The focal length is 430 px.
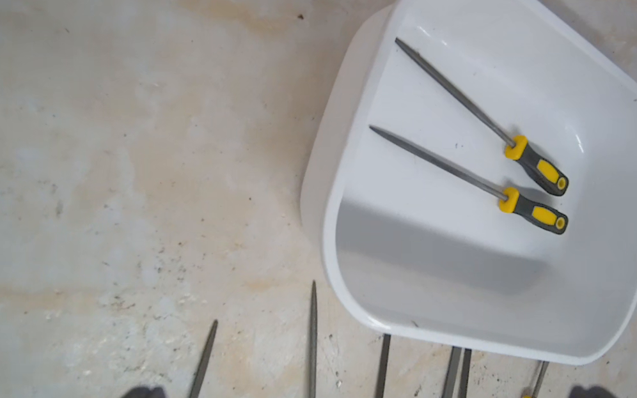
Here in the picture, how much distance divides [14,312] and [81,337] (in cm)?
2.9

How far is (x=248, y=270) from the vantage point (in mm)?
237

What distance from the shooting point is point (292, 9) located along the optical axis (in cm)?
21.3

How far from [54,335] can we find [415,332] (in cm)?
16.2

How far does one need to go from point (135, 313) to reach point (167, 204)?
5.1cm

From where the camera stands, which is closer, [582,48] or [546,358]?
[582,48]

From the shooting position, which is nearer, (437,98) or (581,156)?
(437,98)

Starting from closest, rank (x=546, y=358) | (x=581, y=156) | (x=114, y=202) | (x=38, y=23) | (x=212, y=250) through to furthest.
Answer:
(x=38, y=23)
(x=114, y=202)
(x=212, y=250)
(x=546, y=358)
(x=581, y=156)

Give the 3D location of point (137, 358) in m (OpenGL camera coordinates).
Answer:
(-0.087, -0.071, -0.224)

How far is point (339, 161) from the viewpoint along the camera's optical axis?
17.1cm

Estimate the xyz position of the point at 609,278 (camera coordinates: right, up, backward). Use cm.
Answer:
(20.1, -5.1, -28.7)

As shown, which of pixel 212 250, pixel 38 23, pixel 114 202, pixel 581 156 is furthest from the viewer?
pixel 581 156

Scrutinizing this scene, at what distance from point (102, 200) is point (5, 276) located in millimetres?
46

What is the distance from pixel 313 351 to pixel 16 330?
0.472 ft

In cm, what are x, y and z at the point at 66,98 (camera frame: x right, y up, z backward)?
(-10.6, 4.0, -18.6)

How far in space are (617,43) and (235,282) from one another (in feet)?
1.091

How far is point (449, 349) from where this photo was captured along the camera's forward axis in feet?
1.017

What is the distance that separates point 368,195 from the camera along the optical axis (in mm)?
252

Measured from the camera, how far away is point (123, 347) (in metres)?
0.221

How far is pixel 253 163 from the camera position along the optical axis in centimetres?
22.4

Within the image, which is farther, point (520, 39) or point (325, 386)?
point (325, 386)

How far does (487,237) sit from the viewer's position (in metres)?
0.296

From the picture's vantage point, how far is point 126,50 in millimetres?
190
